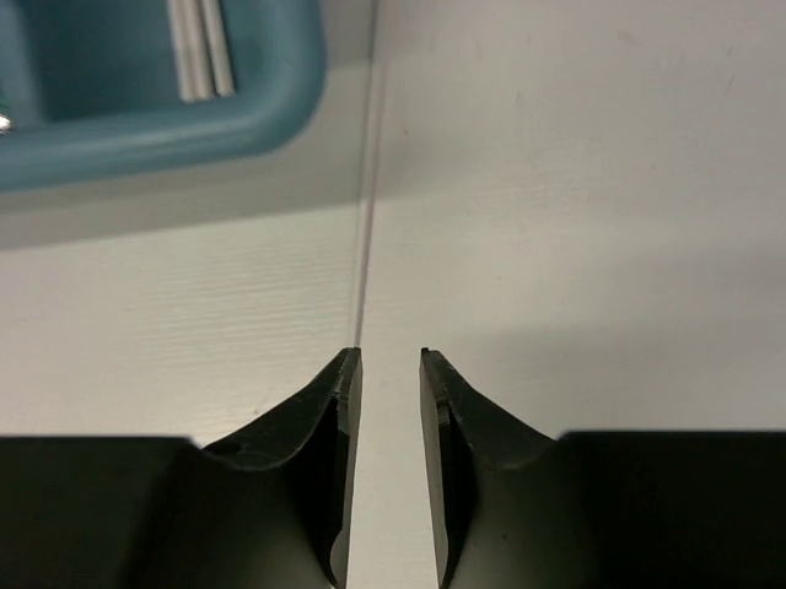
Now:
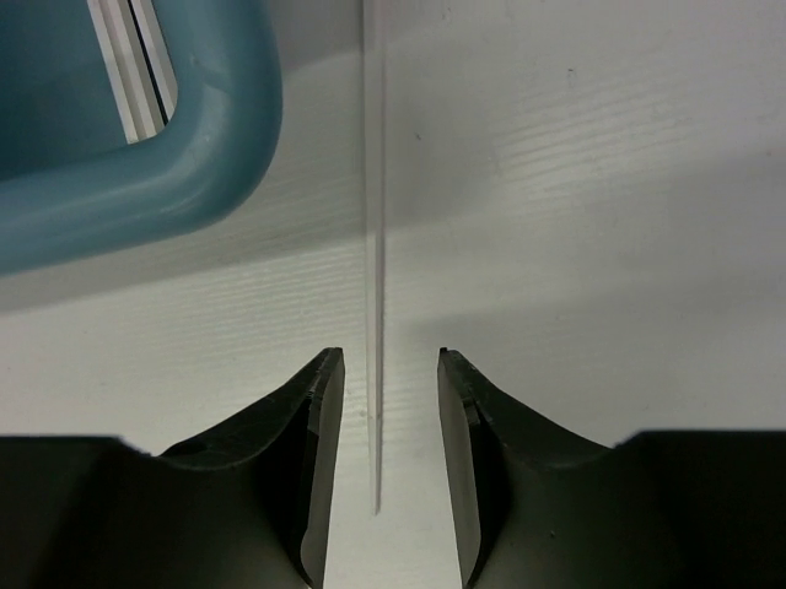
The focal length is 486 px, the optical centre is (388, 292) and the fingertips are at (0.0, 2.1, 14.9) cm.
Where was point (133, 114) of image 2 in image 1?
[192, 91]
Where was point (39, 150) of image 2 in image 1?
[123, 101]
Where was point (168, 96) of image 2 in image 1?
[221, 80]
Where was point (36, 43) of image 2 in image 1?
[129, 33]
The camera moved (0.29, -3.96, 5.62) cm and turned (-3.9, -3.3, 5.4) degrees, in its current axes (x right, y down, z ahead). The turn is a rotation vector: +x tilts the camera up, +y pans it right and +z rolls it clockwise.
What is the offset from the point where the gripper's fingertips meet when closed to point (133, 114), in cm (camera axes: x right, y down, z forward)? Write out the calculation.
Same point in image 1: (192, 91)
Lens distortion: small
With the camera's turn undone = (192, 91) rotated by (3.9, 3.3, -5.4) degrees = (199, 75)
Disparity in x = 199 - 133 = 66 px
Pixels from centre = 199 - 388 = -189 px
Depth = (focal length · move right - pixels from centre · move ahead) / disparity = (486 · 0.29 - (-189) · 5.62) / 66 = (140.94 - (-1062.18)) / 66 = 1203.12 / 66 = 18.2 cm
Right of the camera ≈ -9.7 cm
Down from the camera ≈ -6.8 cm
Offset = (right, down, depth) - fingertips = (-9.7, -6.8, 18.2) - (0.0, 2.1, 14.9) = (-9.7, -8.9, 3.3) cm
Would the fingertips close on that exact spot? no
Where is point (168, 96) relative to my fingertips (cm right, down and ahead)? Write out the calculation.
Same point in image 1: (221, 80)
Lens distortion: small
With the camera's turn undone = (221, 80) rotated by (3.9, 3.3, -5.4) degrees = (226, 60)
Disparity in x = 226 - 168 = 58 px
Pixels from centre = 226 - 388 = -162 px
Depth = (focal length · move right - pixels from centre · move ahead) / disparity = (486 · 0.29 - (-162) · 5.62) / 58 = (140.94 - (-910.44)) / 58 = 1051.38 / 58 = 18.1 cm
Right of the camera = (x - centre x) · depth / focal length = (168 - 388) · 18.1 / 486 = -8.2 cm
Down from the camera = (y - centre y) · depth / focal length = (96 - 292) · 18.1 / 486 = -7.3 cm
Offset = (right, down, depth) - fingertips = (-8.2, -7.3, 18.1) - (0.0, 2.1, 14.9) = (-8.2, -9.4, 3.2) cm
Would the fingertips close on that exact spot? no
